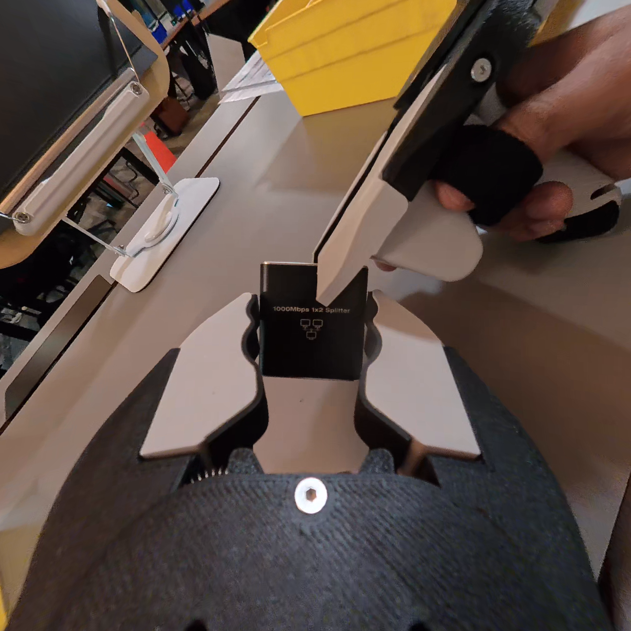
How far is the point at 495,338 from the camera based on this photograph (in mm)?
152

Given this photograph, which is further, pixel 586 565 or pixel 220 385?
pixel 220 385

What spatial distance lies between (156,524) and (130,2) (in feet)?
16.20

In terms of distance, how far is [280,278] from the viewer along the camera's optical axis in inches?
4.98

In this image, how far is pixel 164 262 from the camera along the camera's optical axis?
0.40 meters

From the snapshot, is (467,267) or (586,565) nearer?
(586,565)

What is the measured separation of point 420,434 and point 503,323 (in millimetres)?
124

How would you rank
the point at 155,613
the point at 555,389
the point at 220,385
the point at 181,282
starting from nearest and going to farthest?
the point at 155,613, the point at 220,385, the point at 555,389, the point at 181,282

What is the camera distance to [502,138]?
87mm

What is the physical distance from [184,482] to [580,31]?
0.604 ft

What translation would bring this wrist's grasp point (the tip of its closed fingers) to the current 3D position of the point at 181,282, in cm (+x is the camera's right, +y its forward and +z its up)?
(-17.5, 20.4, 3.4)

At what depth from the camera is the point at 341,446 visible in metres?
0.17

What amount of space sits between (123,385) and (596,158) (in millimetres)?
419

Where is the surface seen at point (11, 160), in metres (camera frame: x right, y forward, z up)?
(-0.309, 0.269, 0.157)

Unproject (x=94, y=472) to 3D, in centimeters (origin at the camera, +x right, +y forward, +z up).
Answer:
(-4.8, 5.7, -3.4)

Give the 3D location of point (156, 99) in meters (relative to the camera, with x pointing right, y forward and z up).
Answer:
(-0.199, 0.333, 0.272)

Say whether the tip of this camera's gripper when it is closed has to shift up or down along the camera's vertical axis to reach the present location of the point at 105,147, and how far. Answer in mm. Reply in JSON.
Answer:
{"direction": "up", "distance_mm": 183}

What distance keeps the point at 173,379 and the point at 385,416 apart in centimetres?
6.2

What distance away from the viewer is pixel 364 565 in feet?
0.14

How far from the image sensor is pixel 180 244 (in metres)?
0.40

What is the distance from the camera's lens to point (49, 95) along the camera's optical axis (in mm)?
278

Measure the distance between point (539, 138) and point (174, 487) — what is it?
5.71 inches

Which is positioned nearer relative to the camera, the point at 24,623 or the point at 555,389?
the point at 24,623

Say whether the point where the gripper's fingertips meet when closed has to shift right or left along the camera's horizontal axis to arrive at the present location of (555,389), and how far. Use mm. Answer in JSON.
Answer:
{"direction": "right", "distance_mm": 119}

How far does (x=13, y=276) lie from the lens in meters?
1.36

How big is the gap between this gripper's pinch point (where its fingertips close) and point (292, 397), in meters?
0.09

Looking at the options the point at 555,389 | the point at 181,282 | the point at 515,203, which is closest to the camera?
the point at 515,203
